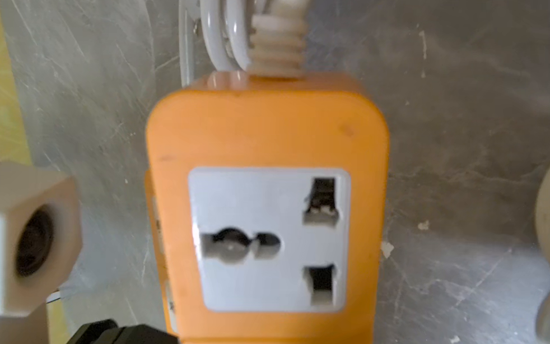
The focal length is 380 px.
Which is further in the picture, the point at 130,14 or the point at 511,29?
the point at 130,14

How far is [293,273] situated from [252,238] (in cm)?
1.1

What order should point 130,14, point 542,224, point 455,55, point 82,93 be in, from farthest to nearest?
point 82,93
point 130,14
point 455,55
point 542,224

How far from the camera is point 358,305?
0.083 m

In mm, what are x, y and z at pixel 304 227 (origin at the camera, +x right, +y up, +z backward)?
(7, -11, -78)

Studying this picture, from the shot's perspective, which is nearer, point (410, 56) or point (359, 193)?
point (359, 193)

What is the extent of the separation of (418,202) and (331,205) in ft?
0.265

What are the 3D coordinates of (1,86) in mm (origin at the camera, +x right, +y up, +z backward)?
(-345, 98, -531)

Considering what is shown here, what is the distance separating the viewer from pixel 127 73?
29.9 cm

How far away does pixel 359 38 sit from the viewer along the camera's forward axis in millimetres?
157

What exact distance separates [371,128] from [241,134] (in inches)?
0.97

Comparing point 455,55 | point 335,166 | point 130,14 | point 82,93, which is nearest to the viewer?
point 335,166

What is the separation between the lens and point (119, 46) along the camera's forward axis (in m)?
0.302

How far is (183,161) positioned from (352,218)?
0.036 meters

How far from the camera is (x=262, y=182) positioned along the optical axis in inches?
3.01

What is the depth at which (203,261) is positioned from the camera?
83mm

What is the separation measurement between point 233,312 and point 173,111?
0.043m

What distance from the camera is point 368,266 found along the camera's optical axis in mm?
80

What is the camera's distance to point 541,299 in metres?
0.117

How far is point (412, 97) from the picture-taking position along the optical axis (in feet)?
0.470

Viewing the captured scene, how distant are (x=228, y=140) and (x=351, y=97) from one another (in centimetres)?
2.4

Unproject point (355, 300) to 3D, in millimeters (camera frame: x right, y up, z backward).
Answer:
(19, -28, -83)
